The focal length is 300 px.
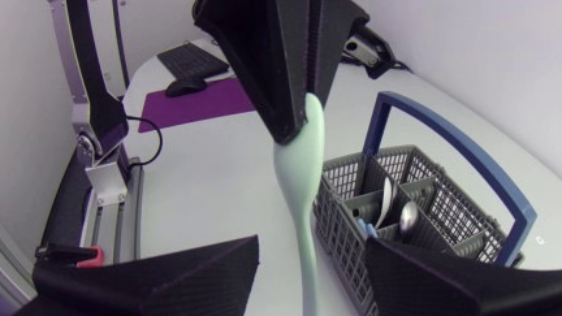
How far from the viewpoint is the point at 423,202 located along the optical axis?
1.140 ft

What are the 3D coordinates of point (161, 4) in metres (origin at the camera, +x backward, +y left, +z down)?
(-2.272, 1.112, -1.379)

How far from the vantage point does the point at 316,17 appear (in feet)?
0.359

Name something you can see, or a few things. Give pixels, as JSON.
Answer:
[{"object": "pale green utensil", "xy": [303, 212]}]

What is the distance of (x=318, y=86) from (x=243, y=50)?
0.040 metres

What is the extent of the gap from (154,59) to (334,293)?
3.998 feet

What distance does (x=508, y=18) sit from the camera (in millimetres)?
546

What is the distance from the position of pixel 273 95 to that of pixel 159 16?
2812 mm

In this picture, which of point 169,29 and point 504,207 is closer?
point 504,207

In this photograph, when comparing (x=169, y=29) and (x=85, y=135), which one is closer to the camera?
(x=85, y=135)

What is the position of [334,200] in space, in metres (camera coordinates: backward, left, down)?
(-0.301, -0.056, 0.045)

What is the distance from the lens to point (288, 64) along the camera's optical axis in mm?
90

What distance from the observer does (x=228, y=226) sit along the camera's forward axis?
424 mm

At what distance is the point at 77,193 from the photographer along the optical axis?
162.8cm

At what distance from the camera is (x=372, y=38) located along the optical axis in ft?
0.547

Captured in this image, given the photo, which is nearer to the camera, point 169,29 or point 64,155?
point 64,155

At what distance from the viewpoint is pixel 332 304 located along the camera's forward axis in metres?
0.318

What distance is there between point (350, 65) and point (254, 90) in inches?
39.68
